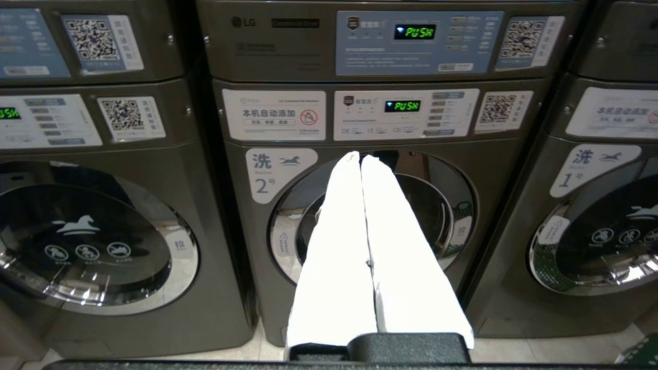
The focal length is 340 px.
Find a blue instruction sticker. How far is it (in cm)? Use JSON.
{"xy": [101, 36], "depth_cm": 53.7}
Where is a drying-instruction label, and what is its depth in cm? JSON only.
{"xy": [270, 116], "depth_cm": 64.3}
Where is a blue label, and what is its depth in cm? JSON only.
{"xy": [391, 42], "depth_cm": 56.6}
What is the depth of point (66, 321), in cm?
102.1
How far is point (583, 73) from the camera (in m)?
0.65
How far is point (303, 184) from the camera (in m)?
0.75
